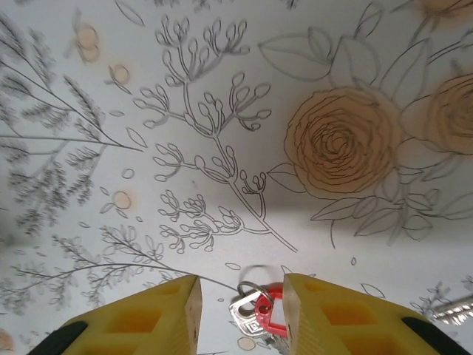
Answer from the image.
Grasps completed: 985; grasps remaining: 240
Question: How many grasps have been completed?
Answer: A total of 985 grasps have been completed.

Question: Robot, how far up or down in your own frame do you need to shift to line up with the red key seen at 260,309?
Answer: 0.036 m down.

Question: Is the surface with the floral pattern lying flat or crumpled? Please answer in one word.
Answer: Flat

Question: Looking down the gripper's axis, how far ahead of the tips is the red key seen at 260,309?
Answer: About 0.022 m.

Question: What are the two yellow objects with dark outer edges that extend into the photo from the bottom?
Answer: They are the fingers of a gripper.

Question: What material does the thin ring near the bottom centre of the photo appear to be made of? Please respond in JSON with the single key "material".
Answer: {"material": "metal"}

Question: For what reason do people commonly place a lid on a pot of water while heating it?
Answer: A lid retains heat, which helps the water to boil sooner.

